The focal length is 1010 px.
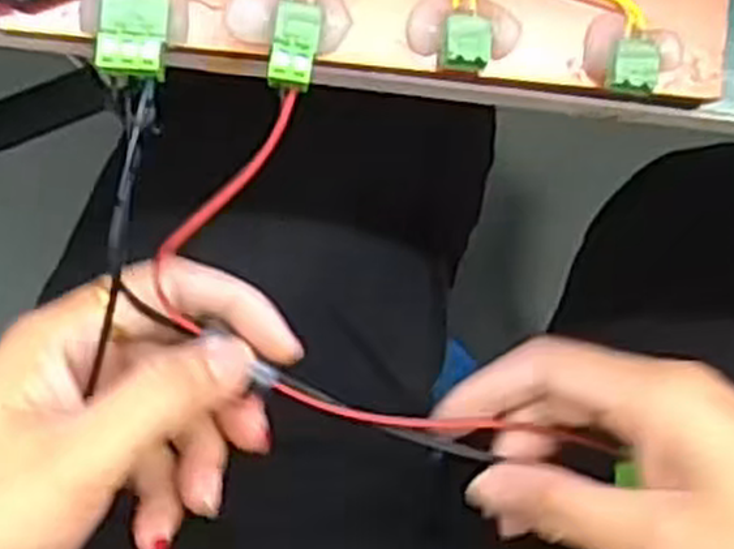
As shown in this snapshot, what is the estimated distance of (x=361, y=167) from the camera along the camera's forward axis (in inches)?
18.13

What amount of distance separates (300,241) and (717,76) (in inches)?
7.73

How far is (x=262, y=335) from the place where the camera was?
0.32 metres

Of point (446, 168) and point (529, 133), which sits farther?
point (529, 133)

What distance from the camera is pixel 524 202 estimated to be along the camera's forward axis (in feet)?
3.33

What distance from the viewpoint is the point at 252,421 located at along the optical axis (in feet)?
1.07

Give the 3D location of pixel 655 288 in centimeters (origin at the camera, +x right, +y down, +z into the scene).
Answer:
(16.6, 0.8, 58.8)

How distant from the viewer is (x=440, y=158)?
19.15 inches

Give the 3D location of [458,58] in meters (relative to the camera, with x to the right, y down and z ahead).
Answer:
(0.024, -0.057, 0.262)

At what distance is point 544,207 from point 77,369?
2.499 feet

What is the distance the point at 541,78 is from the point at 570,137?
71.9 centimetres

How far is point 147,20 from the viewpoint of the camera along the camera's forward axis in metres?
0.26

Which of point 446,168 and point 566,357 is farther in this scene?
point 446,168

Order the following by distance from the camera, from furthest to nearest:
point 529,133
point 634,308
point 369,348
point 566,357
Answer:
point 529,133 → point 634,308 → point 369,348 → point 566,357

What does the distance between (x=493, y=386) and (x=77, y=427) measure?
0.14m

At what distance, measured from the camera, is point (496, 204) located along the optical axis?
1.02 m

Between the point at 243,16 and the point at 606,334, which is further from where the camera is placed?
the point at 606,334

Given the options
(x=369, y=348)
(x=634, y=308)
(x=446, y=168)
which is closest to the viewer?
(x=369, y=348)

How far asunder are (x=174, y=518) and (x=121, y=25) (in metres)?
0.15

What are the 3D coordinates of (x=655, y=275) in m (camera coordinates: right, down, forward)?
(0.167, 0.000, 0.588)

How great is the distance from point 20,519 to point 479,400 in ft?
0.51

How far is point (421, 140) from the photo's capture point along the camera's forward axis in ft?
1.56

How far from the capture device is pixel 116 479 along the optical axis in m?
0.28
